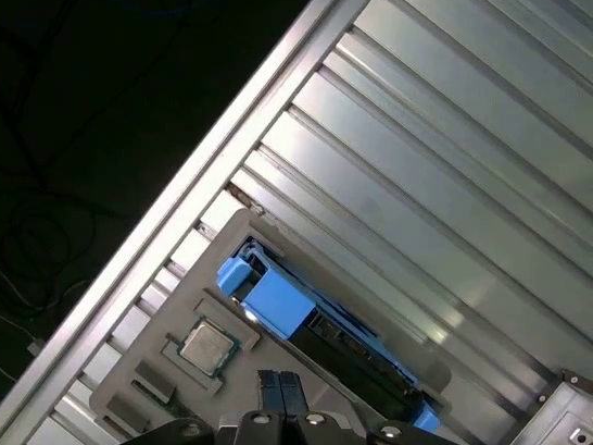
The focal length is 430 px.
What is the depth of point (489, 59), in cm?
34.0
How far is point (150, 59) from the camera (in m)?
1.17
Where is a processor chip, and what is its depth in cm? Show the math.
Location: (207, 346)
Endpoints: (189, 335), (225, 361)
Apparent size = sqrt((225 - 189)**2 + (361 - 335)**2) = 44 px
Physical size ~ 3.5 cm
Distance from the camera = focal length * physical size / apparent size = 430 * 3.5 / 44 = 34.2 cm
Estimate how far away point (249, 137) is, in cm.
34.6
